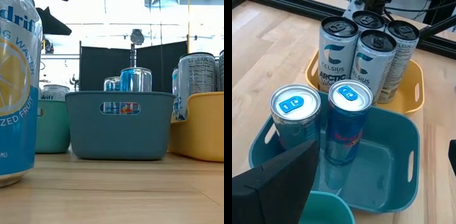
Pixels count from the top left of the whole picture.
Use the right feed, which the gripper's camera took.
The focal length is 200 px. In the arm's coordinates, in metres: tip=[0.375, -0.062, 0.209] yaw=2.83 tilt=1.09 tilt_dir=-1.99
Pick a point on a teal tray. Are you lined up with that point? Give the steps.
Teal tray: pixel (380, 168)
Where the gripper would land if lowered straight down: (353, 215)
Offset right in the image ~ 0.052 m
Offset up in the image ~ 0.097 m
Image right, in the arm's axes = (cos(yaw), sin(yaw)) = (cos(2.83), sin(2.83)) = (-0.952, 0.307)
Image up, in the arm's axes = (-sin(yaw), cos(yaw)) = (-0.307, -0.952)
Move = offset right * image right + offset up * image up = 0.052 * (-0.952, 0.307) + 0.097 * (-0.307, -0.952) = (-0.079, -0.076) m
Goal = tip + move = (0.375, -0.062) + (-0.079, -0.076) = (0.296, -0.138) m
Distance to move = sqrt((-0.079)**2 + (-0.076)**2) = 0.110 m
Lined up (within 0.02 m)? 0.110 >= 0.02, so no
